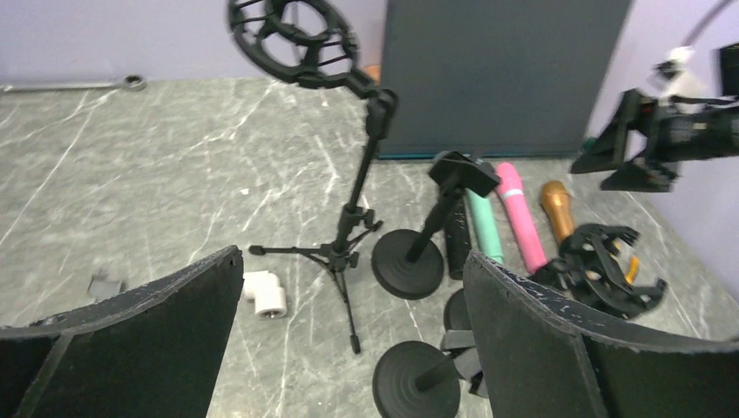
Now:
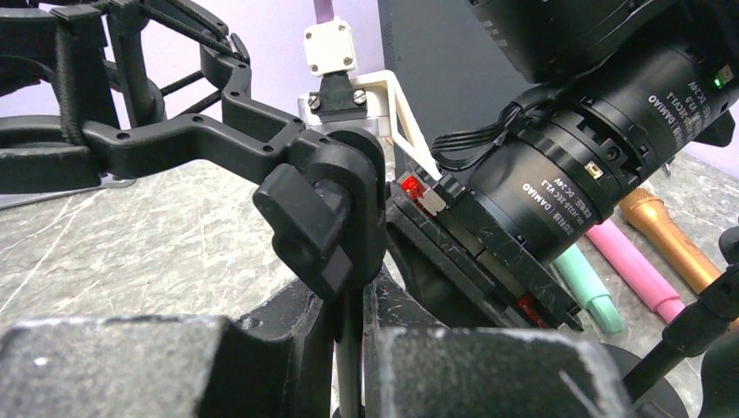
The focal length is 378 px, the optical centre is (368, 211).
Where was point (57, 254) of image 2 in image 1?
[82, 145]
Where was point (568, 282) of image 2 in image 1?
[480, 240]
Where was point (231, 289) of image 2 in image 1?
[228, 201]
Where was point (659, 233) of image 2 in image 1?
[557, 218]
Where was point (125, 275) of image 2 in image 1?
[143, 174]
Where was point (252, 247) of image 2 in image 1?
[247, 169]
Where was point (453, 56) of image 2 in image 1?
[441, 42]
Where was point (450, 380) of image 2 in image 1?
on the gripper
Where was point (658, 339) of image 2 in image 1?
hidden
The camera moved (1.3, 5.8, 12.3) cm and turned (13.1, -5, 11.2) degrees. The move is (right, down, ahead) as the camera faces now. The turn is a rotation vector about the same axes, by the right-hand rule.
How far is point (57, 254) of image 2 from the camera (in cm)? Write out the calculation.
In image 1: (82, 145)
Lens distortion: small
With the camera's turn undone = (82, 145) rotated by (-13.1, 5, -11.2) degrees = (131, 283)
Disparity in x = 131 - 57 = 74 px
Pixels from centre = 131 - 368 = -237 px
Depth = (focal length × move right - pixels from centre × move ahead) / disparity = (378 × 1.3 - (-237) × 12.3) / 74 = (491.4 - (-2915.1)) / 74 = 3406.5 / 74 = 46.0 cm
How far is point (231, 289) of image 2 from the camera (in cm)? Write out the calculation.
In image 1: (228, 201)
Lens distortion: small
With the camera's turn undone = (228, 201) rotated by (-13.1, 5, -11.2) degrees = (270, 312)
Disparity in x = 270 - 231 = 39 px
Pixels from centre = 270 - 368 = -98 px
Depth = (focal length × move right - pixels from centre × move ahead) / disparity = (378 × 1.3 - (-98) × 12.3) / 39 = (491.4 - (-1205.4)) / 39 = 1696.8 / 39 = 43.5 cm
